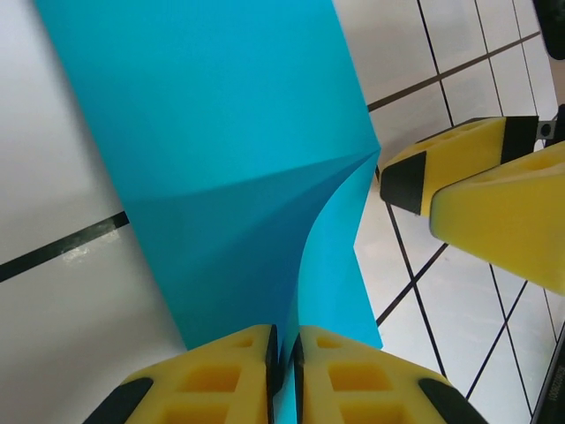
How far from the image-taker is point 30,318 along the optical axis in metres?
0.09

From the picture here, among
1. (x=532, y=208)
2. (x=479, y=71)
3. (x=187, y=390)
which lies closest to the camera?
(x=187, y=390)

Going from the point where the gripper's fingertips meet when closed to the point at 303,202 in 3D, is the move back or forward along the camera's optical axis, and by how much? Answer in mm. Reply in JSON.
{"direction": "forward", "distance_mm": 29}

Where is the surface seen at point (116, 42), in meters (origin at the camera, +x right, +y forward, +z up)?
(-0.046, 0.097, 0.048)

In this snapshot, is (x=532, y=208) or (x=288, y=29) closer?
(x=532, y=208)

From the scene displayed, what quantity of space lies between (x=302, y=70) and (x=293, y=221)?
0.05 m

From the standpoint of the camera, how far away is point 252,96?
115mm

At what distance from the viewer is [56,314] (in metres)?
0.09

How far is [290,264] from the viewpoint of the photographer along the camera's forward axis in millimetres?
120

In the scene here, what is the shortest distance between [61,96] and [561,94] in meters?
0.57

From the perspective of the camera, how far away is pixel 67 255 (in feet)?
0.31

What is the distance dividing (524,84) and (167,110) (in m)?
0.39

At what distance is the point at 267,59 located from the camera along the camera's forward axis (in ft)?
0.39

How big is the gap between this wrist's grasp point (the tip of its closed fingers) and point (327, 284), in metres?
0.06

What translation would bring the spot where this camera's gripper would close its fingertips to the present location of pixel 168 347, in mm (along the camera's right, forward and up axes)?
(-37, 17, -8)

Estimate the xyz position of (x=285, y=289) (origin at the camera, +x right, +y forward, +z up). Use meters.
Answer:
(0.002, 0.119, -0.026)

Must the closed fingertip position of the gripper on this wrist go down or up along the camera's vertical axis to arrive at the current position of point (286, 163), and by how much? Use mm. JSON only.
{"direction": "up", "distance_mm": 51}

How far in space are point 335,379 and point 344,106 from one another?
0.09 m

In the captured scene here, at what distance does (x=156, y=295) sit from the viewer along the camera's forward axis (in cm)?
11.0

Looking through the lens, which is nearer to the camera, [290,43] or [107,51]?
[107,51]

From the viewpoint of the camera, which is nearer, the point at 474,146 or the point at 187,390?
the point at 187,390

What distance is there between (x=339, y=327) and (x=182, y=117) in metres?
0.11

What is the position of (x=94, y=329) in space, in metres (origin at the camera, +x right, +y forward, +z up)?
(-0.053, 0.098, -0.033)

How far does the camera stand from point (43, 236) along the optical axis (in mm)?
92

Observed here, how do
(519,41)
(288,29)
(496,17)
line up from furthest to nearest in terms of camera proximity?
(519,41) > (496,17) > (288,29)

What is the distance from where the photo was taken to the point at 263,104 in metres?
0.12
